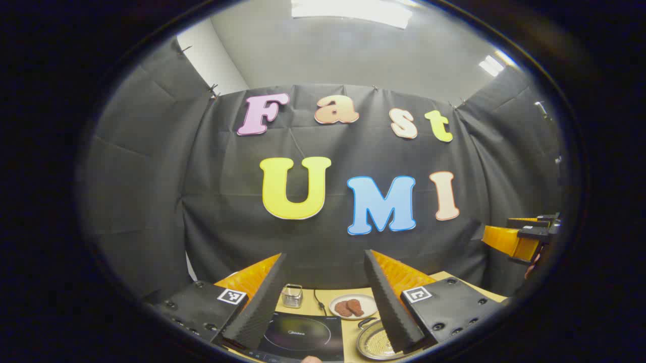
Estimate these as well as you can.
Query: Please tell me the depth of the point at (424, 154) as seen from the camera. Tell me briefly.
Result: Maybe 79.9 cm.
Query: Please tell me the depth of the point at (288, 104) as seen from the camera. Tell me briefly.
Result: Maybe 90.1 cm.
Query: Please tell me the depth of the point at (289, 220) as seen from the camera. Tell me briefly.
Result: Maybe 72.7 cm.
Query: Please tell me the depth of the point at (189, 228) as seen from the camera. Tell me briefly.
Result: Maybe 67.9 cm.
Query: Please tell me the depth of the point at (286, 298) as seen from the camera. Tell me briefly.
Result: Maybe 51.6 cm.
